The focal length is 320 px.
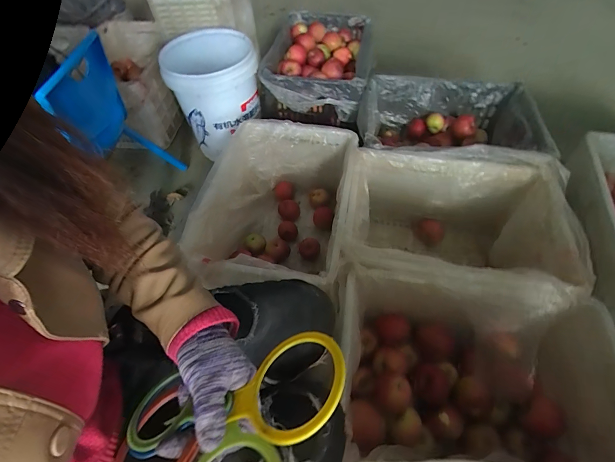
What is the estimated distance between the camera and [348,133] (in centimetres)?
87.2

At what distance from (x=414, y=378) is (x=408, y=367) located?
2.5cm

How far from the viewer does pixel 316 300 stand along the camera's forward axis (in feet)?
1.406

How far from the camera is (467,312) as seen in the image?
635mm

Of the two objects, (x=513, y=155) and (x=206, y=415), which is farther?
(x=513, y=155)

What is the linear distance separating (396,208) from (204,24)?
92.6cm

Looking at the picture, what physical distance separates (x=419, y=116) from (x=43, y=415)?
106.9 centimetres

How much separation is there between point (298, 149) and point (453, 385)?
28.50 inches

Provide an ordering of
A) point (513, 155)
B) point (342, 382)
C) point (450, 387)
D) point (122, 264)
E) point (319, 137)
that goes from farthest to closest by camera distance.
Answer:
point (319, 137) > point (513, 155) > point (450, 387) > point (122, 264) > point (342, 382)

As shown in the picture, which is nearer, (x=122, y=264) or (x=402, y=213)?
(x=122, y=264)

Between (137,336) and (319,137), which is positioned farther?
(319,137)

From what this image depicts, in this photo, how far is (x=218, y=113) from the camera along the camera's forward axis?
1.035 m

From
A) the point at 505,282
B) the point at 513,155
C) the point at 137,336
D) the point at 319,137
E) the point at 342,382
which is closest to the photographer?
the point at 342,382

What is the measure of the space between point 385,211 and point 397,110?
33.4cm

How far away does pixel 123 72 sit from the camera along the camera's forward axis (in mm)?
1429

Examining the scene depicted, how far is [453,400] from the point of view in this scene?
2.205 ft

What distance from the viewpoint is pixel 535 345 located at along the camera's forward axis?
611mm

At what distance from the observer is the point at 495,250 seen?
79.4cm

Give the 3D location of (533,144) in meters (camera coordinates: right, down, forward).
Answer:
(0.584, -0.224, 0.819)

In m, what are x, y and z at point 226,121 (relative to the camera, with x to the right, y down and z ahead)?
(-0.270, -0.368, 1.060)

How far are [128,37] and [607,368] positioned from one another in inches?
72.27

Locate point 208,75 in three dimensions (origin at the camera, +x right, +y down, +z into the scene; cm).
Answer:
(-29.9, -47.0, 95.5)

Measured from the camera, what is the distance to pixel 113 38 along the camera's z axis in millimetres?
1355
